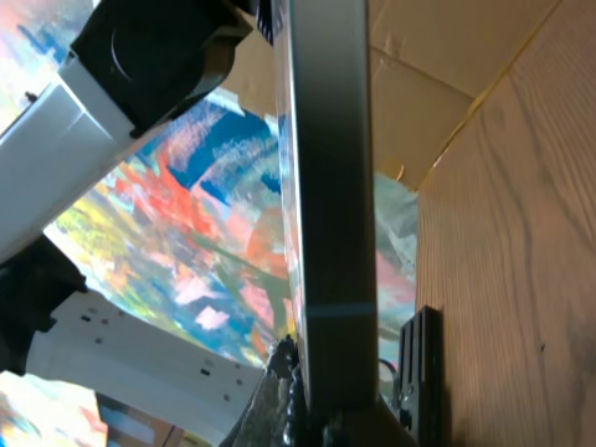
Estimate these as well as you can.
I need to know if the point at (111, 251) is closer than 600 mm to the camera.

Nope.

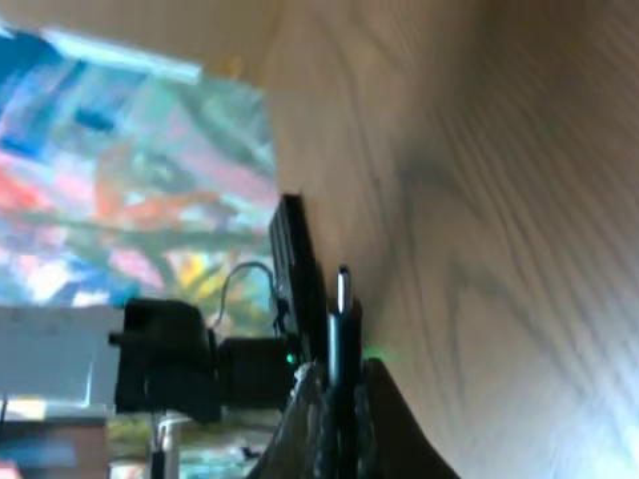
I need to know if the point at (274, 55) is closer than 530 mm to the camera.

Nope.

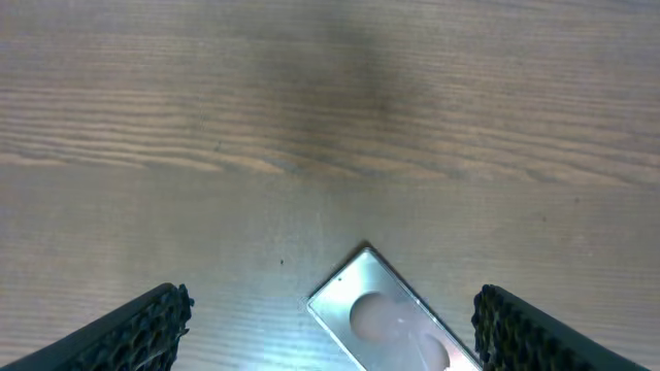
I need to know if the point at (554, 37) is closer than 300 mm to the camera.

Nope.

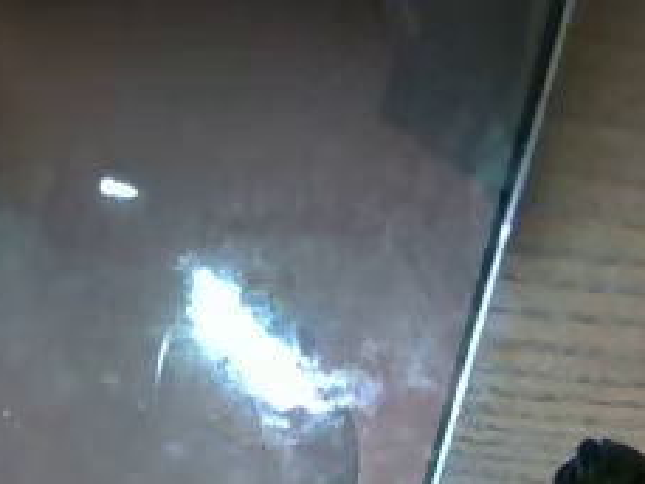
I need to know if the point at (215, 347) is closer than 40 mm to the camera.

Nope.

